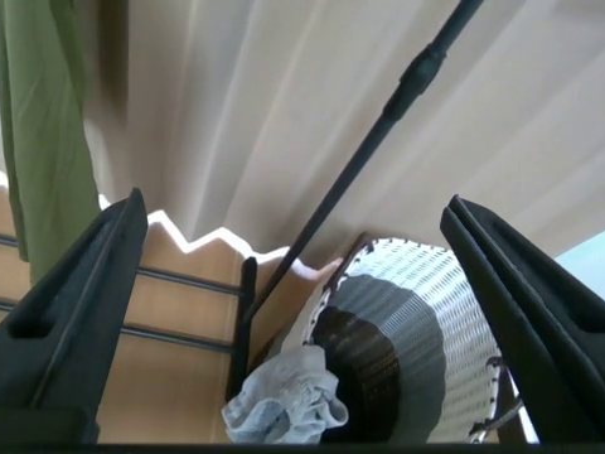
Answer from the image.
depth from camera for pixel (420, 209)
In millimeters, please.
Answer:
I'd estimate 973 mm.
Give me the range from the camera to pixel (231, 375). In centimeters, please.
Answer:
That's 97.3 cm.
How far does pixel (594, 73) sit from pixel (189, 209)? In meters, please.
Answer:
Somewhere around 0.909 m.
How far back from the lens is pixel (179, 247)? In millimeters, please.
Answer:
The depth is 1101 mm.
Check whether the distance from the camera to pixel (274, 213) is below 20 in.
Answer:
no
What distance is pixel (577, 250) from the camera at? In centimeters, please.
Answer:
I'd say 106.1 cm.
